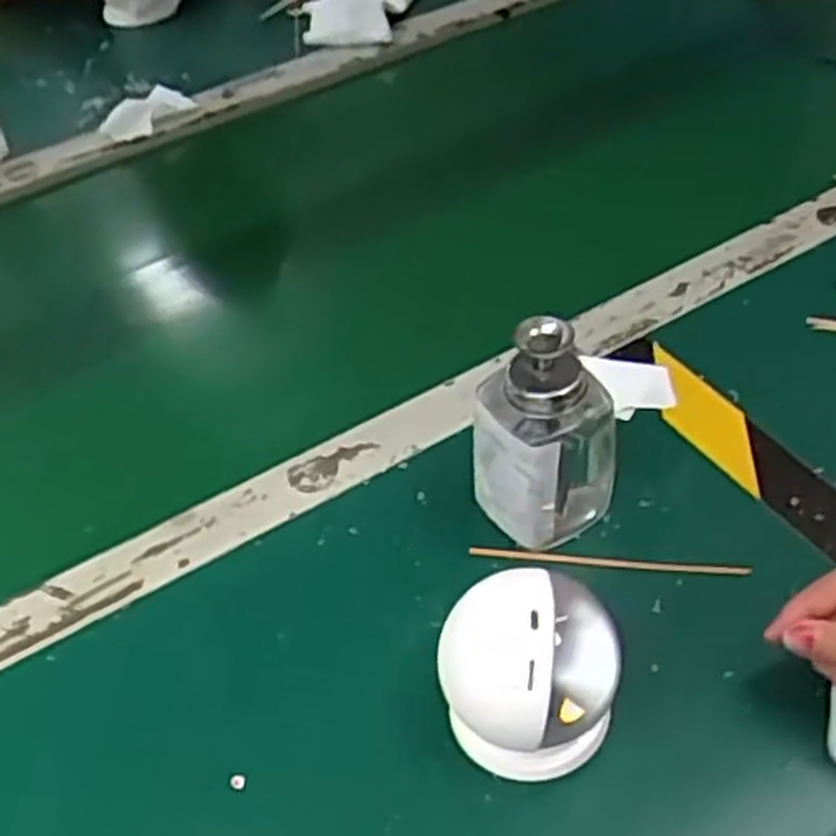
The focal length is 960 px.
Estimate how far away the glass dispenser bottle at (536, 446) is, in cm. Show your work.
Edges: (544, 315), (544, 550)
Actual span ≈ 11.8 cm
Apparent span = 550 − 315 = 235 px
Depth = focal length × actual span / apparent span = 960 × 11.8 / 235 = 48.2 cm
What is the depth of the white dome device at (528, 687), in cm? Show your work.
Edges: (528, 566), (528, 783)
Actual span ≈ 9.4 cm
Apparent span = 783 − 566 = 217 px
Depth = focal length × actual span / apparent span = 960 × 9.4 / 217 = 41.6 cm
